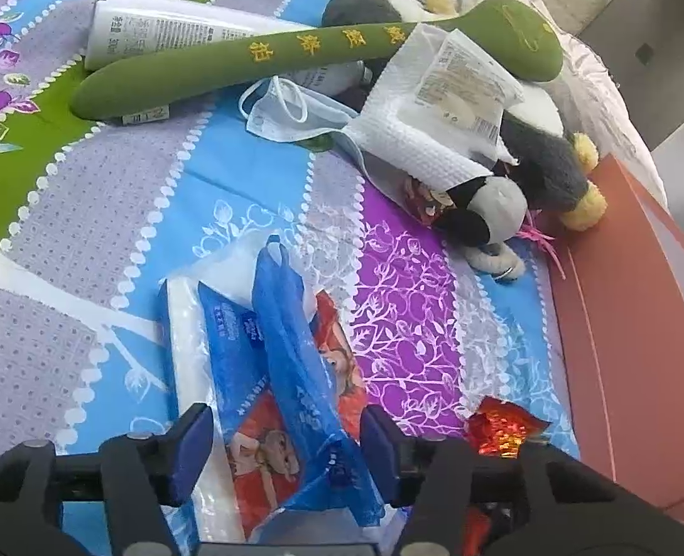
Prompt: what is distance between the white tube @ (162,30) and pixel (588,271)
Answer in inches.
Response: 15.5 inches

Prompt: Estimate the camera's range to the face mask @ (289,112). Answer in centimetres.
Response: 30.7 centimetres

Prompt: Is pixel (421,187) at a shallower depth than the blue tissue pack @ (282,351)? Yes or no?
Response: no

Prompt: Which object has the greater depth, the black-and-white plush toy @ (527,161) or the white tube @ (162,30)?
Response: the black-and-white plush toy

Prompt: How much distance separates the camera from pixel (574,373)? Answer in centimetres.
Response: 35.0 centimetres

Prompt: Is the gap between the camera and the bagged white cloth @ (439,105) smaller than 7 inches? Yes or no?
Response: no

